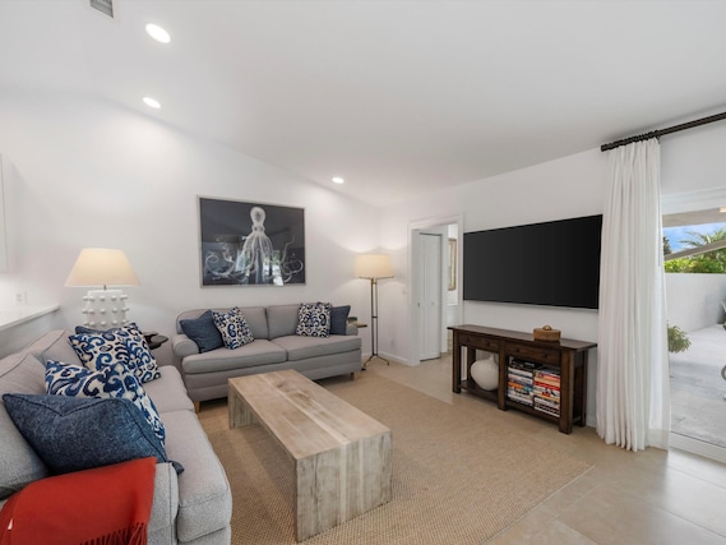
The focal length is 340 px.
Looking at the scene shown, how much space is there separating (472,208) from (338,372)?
7.93 feet

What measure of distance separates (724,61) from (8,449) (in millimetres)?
3524

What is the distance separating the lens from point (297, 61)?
2371 millimetres

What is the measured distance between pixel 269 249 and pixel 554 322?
10.7 ft

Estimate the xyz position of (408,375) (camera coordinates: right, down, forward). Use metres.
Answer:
(0.57, 1.29, 4.27)

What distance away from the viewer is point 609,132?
8.70 feet

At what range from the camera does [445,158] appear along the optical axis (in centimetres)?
344

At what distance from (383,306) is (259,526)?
3.64 meters

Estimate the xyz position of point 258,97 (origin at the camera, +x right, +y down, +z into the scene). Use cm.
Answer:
(-91, -151, 288)

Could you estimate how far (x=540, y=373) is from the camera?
297cm

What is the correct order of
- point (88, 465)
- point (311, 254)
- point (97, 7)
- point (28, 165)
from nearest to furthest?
point (88, 465)
point (97, 7)
point (28, 165)
point (311, 254)

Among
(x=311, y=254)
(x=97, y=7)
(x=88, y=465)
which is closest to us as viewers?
(x=88, y=465)

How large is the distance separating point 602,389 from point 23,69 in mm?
5496

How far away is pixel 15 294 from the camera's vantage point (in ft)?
9.95

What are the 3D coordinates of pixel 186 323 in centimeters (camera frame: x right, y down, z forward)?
(-180, 52, 338)

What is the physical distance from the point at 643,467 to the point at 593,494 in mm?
576

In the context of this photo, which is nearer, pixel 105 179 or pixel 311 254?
pixel 105 179

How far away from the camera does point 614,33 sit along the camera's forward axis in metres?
1.81

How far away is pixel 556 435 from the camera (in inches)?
107

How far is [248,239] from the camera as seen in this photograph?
418 cm

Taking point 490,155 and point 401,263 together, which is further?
point 401,263

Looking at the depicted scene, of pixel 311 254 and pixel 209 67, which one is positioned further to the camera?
pixel 311 254

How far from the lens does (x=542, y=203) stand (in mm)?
3259
